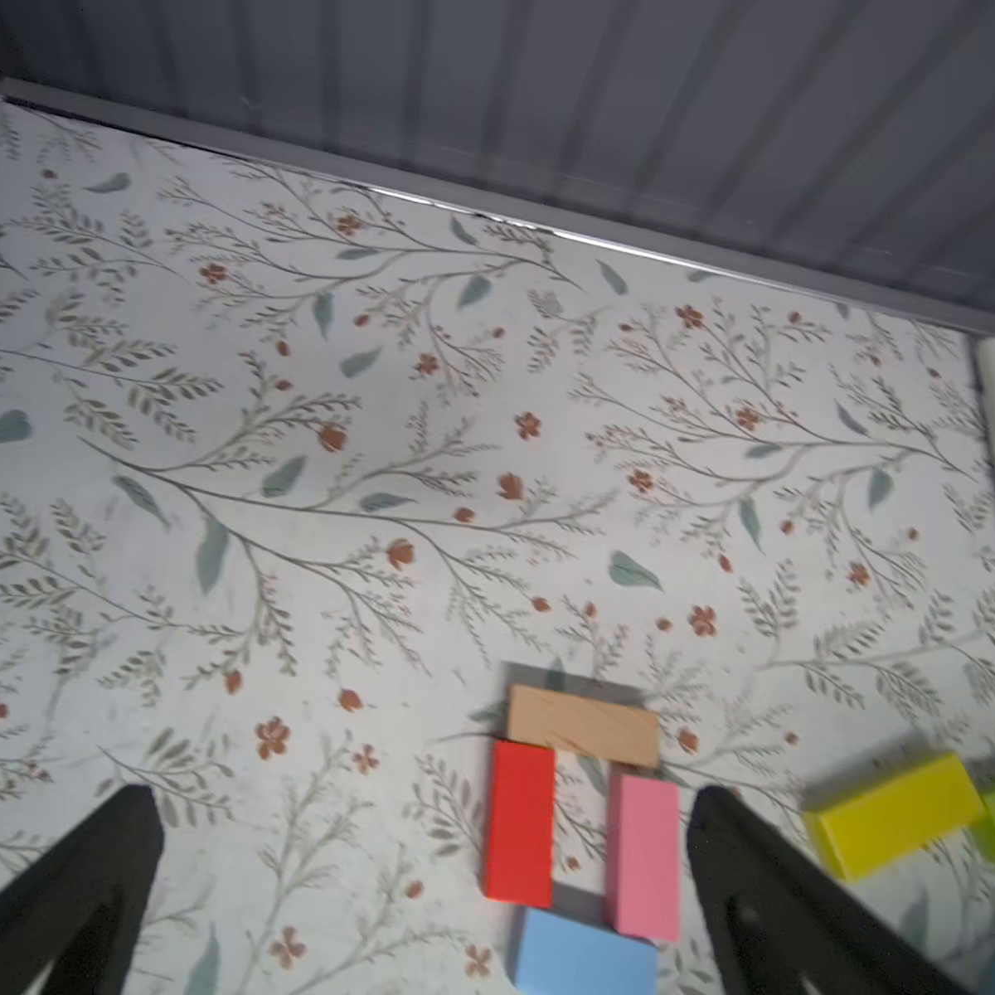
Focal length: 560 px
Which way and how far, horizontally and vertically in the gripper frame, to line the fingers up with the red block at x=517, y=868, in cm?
right 4.3 / down 16.1
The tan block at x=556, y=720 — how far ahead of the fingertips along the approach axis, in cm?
13.3
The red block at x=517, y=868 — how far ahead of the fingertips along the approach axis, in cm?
8.8
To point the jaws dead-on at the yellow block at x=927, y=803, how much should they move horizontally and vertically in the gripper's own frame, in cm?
right 25.5 / down 16.7
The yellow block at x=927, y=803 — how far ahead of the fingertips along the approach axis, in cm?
12.2
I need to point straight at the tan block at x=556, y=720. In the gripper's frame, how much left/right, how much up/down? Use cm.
right 6.6 / down 12.5
